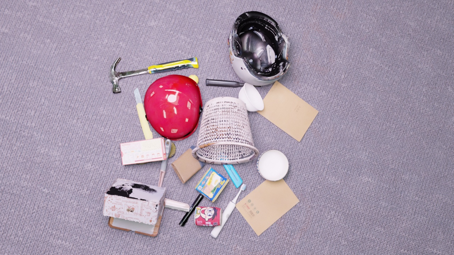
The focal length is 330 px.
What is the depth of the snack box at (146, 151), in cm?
111.9
